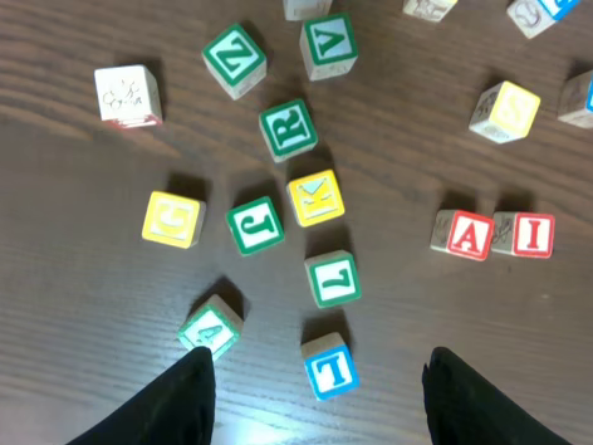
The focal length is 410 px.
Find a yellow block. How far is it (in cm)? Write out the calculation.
Location: (315, 195)
Edge pixels: (292, 206), (339, 191)
Size in the image = √((339 - 292)² + (206 - 191)²) = 49 px
Actual size ≈ 3.1 cm
Distance from the camera = focal length · actual size / size in the image = 410 · 3.1 / 49 = 25.9 cm
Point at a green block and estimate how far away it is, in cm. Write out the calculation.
Location: (254, 221)
Edge pixels: (246, 203), (264, 247)
Size in the image = √((264 - 246)² + (247 - 203)²) = 48 px
Actual size ≈ 3.0 cm
Distance from the camera = focal length · actual size / size in the image = 410 · 3.0 / 48 = 25.6 cm
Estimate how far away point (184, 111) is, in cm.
27.9
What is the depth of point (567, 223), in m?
0.316
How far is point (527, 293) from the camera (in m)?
0.314
